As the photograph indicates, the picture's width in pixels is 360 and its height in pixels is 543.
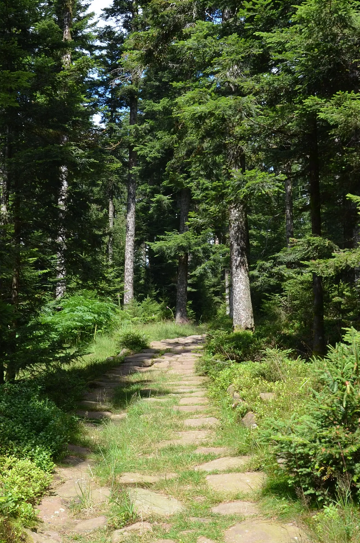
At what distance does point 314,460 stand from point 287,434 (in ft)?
1.23

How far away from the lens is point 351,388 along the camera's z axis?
14.4ft

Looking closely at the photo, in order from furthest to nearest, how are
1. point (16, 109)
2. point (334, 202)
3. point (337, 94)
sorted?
point (334, 202) > point (16, 109) > point (337, 94)

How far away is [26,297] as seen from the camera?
383 inches

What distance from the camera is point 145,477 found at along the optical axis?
5734 millimetres

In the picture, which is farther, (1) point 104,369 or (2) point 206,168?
(2) point 206,168

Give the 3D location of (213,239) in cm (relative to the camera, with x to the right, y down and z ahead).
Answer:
(197, -192, 2855)

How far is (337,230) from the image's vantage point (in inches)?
903

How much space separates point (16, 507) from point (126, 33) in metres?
20.5

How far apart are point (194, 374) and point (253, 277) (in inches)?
288

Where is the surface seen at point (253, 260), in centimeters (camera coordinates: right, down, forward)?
(354, -59, 2343)

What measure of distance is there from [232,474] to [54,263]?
7394mm

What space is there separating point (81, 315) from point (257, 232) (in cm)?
970

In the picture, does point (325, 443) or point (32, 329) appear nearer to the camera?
point (325, 443)

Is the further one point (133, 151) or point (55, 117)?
point (133, 151)

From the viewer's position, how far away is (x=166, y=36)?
12.4m

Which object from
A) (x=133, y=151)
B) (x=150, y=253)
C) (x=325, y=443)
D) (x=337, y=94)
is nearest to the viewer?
(x=325, y=443)

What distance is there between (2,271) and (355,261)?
16.2 ft

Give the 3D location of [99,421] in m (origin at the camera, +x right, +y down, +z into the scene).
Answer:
(-1.26, 2.31, 7.82)

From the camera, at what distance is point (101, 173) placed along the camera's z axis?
37.5 ft

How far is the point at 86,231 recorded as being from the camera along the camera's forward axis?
1041 cm

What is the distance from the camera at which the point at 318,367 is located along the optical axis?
527cm

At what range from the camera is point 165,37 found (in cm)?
1246
